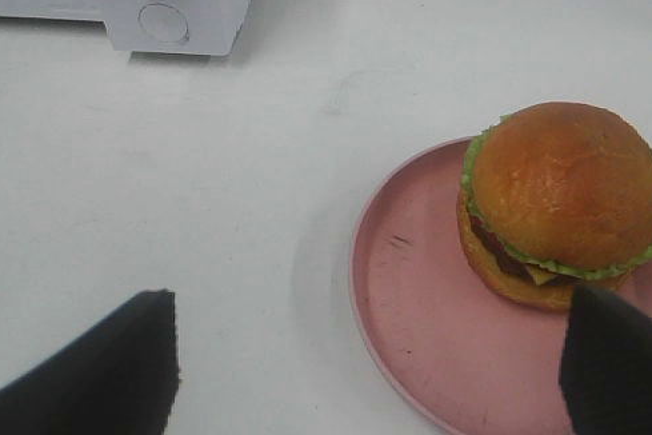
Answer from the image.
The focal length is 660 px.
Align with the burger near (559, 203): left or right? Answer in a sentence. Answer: Pretty sure it's right.
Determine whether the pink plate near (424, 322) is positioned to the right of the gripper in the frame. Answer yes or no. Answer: yes
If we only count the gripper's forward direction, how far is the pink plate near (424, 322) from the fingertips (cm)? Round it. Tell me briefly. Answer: The pink plate near (424, 322): 22 centimetres.
